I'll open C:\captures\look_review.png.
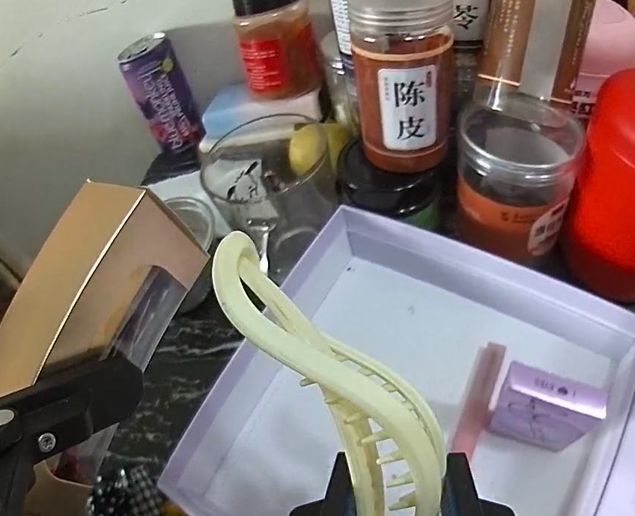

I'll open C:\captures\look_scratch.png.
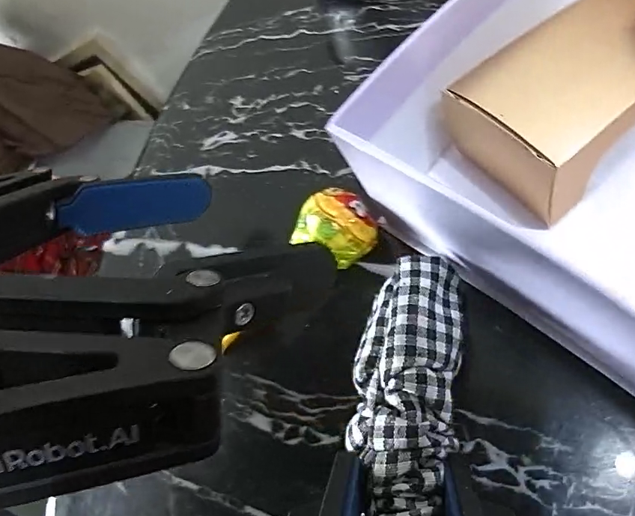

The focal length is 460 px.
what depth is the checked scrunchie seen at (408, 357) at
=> The depth of the checked scrunchie seen at (408, 357) is 4 inches.
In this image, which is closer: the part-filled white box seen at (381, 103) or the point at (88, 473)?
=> In the depth comparison of the part-filled white box seen at (381, 103) and the point at (88, 473), the closer one is the point at (88, 473).
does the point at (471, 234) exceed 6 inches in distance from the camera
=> no
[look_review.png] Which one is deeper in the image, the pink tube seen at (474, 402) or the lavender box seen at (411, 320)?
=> Of the lavender box seen at (411, 320) and the pink tube seen at (474, 402), the more remote from the camera is the lavender box.
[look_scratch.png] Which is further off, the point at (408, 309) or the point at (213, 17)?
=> Of the point at (408, 309) and the point at (213, 17), the one farther from the camera is the point at (213, 17).
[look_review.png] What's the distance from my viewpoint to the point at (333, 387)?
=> The point at (333, 387) has a depth from the camera of 4 inches.
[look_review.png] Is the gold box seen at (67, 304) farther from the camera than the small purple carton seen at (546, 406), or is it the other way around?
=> Between the gold box seen at (67, 304) and the small purple carton seen at (546, 406), the greater distance from the camera belongs to the small purple carton.
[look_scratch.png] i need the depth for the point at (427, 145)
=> In camera coordinates, the point at (427, 145) has a depth of 6 inches.
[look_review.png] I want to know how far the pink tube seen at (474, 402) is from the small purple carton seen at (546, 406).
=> The segment joining the pink tube seen at (474, 402) and the small purple carton seen at (546, 406) has a length of 3 inches.
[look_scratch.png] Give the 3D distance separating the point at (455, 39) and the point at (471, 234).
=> A string stretched from the point at (455, 39) to the point at (471, 234) would measure 3 inches.
